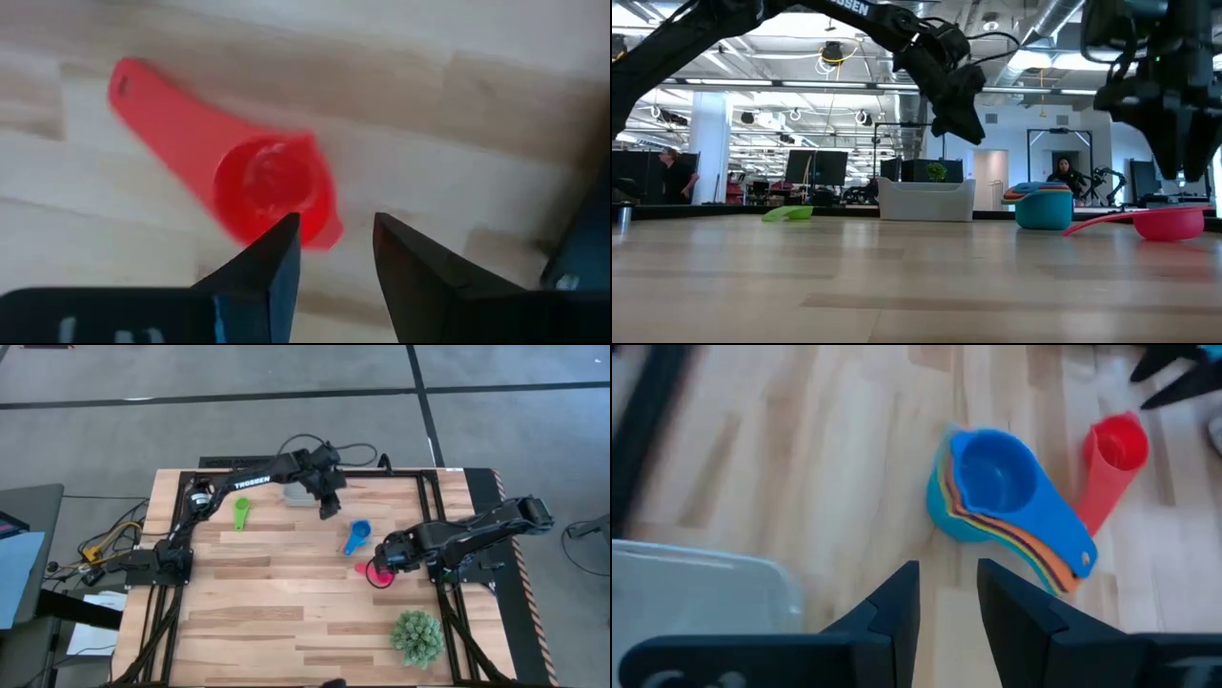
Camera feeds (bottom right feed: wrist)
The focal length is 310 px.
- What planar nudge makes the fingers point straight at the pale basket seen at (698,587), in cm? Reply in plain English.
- Getting the TCP in line with the pale basket seen at (698,587) takes 15.5cm left and 5.4cm down.
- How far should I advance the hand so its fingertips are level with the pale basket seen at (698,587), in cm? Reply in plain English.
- The along-axis distance from the fingertips to the pale basket seen at (698,587) works out to 7.6cm.
